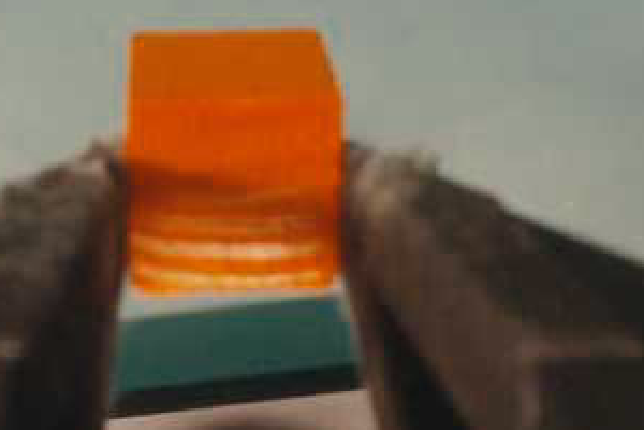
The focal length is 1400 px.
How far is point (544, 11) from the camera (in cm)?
31.3
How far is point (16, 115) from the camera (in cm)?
32.2
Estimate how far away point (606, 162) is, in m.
0.326
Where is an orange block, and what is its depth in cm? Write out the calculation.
Location: (232, 115)
Endpoints: (232, 33), (232, 289)
Apparent size = 289 - 33 = 256 px
True size ≈ 2.8 cm
Distance from the camera = focal length × true size / apparent size = 1400 × 2.8 / 256 = 15.3 cm
